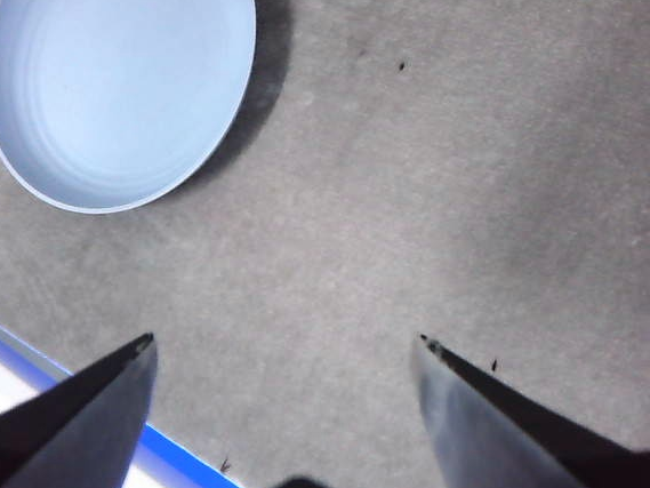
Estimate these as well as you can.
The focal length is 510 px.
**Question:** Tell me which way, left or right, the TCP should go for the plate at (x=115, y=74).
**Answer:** For the plate at (x=115, y=74), it's left.

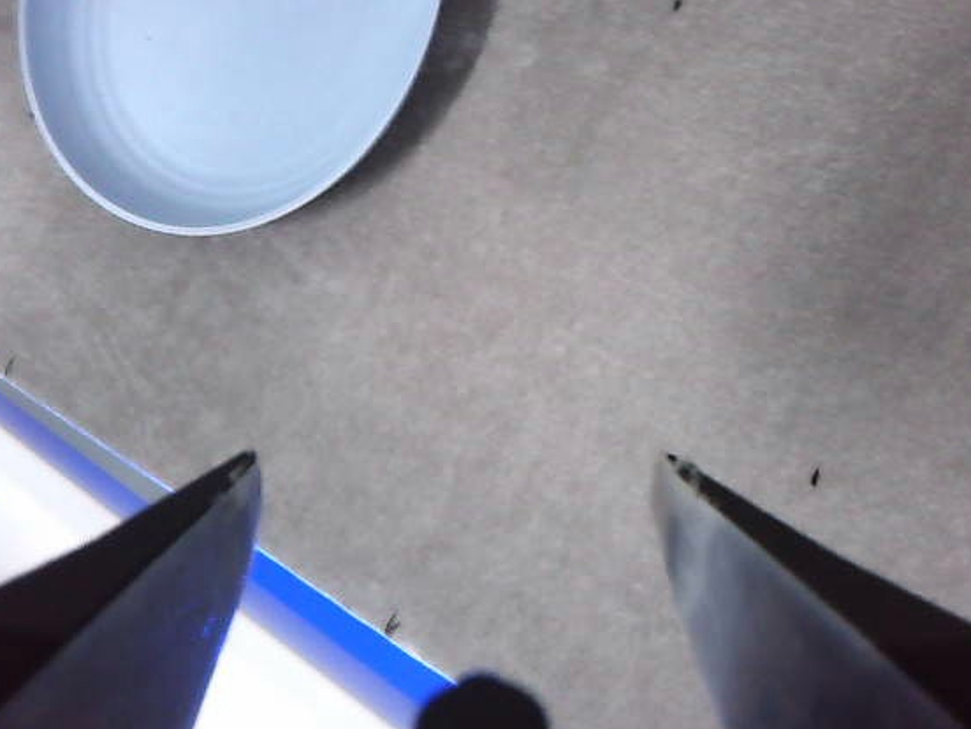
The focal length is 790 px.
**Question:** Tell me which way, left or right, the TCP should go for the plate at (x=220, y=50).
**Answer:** For the plate at (x=220, y=50), it's left.

